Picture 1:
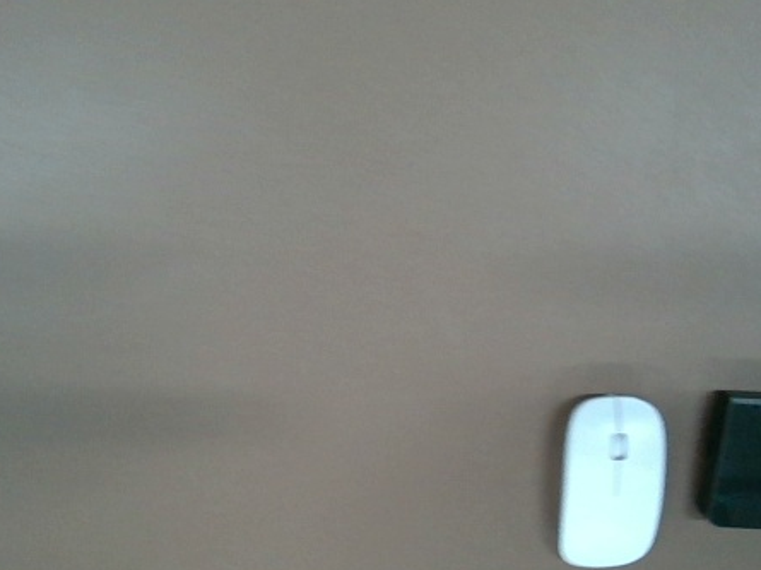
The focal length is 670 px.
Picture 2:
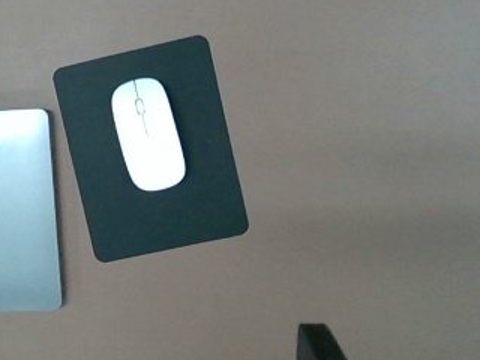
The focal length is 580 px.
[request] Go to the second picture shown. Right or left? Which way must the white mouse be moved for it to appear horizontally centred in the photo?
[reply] right
